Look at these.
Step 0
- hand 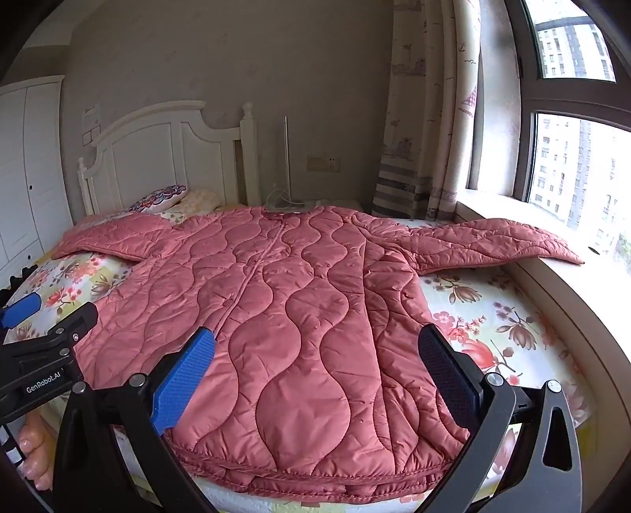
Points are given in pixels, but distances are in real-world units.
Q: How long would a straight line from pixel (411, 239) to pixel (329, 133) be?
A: About 965 millimeters
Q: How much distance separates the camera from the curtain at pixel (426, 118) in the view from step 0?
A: About 664 millimeters
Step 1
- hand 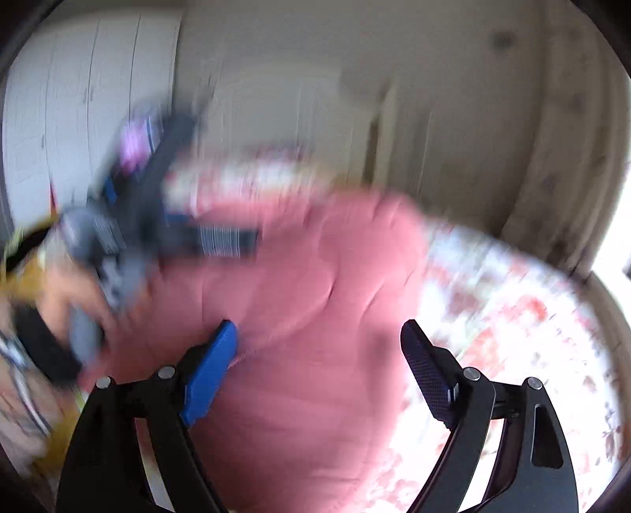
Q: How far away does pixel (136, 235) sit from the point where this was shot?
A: About 133 millimeters
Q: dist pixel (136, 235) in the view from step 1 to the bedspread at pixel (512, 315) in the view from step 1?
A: About 424 millimeters
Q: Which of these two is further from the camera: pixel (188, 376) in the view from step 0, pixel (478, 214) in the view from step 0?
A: Pixel (478, 214) in the view from step 0
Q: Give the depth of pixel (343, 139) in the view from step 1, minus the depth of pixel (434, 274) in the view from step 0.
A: 750 millimeters
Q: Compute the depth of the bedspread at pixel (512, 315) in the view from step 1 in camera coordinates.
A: About 253 millimeters
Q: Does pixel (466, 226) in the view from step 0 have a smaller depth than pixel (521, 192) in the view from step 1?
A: Yes
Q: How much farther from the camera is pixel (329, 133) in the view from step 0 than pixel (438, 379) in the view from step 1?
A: 1090 millimeters
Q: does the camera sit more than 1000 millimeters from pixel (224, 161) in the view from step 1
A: No
